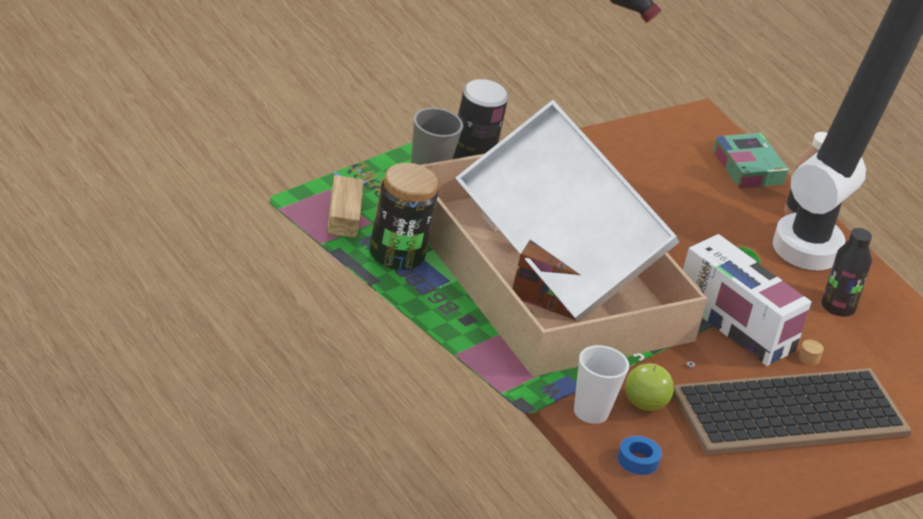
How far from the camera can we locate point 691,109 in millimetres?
4346

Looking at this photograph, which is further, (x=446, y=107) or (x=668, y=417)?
(x=446, y=107)

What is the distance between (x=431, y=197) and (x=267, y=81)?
5.647 feet

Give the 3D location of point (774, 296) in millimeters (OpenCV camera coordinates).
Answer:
(424, 50, 3838)

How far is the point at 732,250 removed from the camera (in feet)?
12.818

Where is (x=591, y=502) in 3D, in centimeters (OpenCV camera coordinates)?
(21.5, 40.0, 467.3)

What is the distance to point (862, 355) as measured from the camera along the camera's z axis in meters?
3.919

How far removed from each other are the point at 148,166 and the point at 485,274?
1.528 metres

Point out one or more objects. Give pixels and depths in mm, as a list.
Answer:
- cup (598, 382): 3649 mm
- keyboard (789, 411): 3769 mm

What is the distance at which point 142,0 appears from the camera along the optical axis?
5.651 m

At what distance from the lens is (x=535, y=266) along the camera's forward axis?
382.5 cm

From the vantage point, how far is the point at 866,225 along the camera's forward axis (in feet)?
17.899

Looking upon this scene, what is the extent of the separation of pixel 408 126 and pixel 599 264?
1.686 m

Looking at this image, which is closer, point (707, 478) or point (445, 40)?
point (707, 478)

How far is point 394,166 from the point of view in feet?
12.629

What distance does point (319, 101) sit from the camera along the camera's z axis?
5473 millimetres

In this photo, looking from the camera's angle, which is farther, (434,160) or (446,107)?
(446,107)

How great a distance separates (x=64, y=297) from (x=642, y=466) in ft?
5.085
